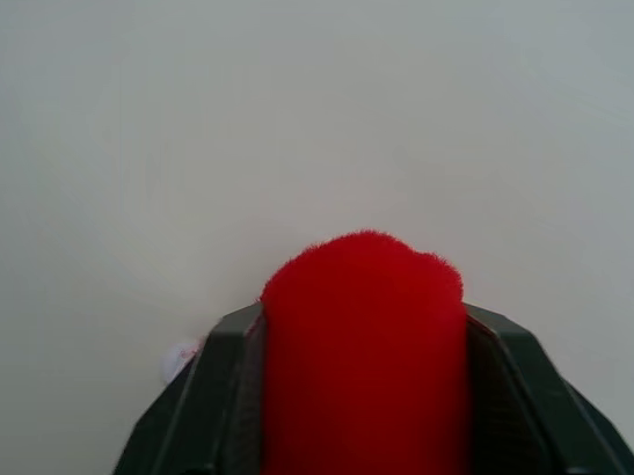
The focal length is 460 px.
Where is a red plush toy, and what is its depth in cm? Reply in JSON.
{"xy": [369, 393], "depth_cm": 7.4}
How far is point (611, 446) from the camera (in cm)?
5.9
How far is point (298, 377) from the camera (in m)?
0.08
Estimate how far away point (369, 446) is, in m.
0.07
